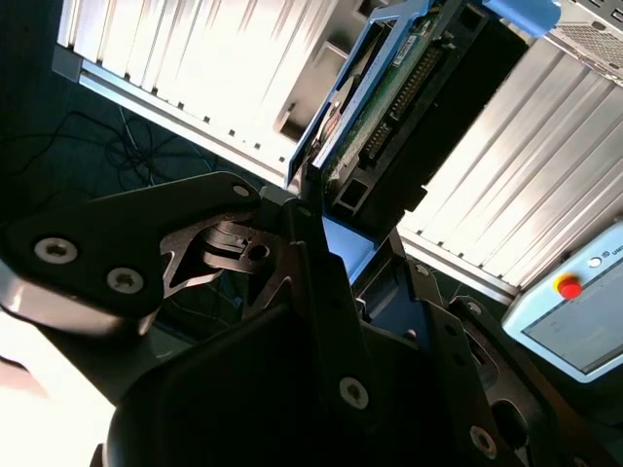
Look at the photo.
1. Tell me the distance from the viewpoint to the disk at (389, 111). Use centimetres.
Depth: 12.3 cm.
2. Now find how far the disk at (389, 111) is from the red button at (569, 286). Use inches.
I'd say 22.5 in.
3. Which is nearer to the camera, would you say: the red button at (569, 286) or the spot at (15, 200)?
Pretty sure it's the red button at (569, 286).
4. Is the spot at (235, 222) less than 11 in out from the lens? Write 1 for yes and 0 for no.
1
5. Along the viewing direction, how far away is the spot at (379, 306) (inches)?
Roughly 5.1 in from the viewpoint.
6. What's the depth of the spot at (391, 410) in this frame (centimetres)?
The depth is 7.7 cm.
